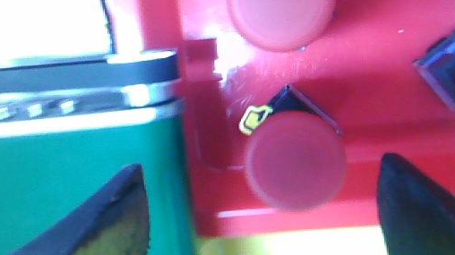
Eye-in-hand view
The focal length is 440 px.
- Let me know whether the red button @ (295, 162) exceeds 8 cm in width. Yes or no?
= No.
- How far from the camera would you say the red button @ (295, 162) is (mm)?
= 161
